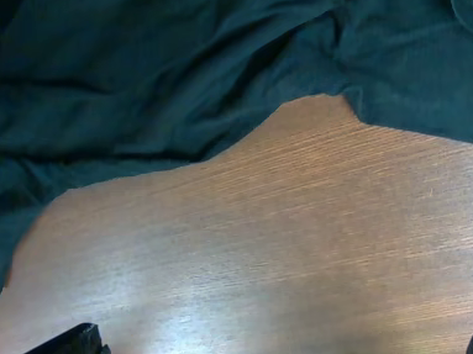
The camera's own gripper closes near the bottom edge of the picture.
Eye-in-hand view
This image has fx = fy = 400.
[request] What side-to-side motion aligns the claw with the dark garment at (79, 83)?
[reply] I'd say 0.168 meters to the left.
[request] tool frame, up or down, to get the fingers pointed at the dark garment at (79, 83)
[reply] Shift up.
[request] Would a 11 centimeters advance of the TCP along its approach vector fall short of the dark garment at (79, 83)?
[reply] yes
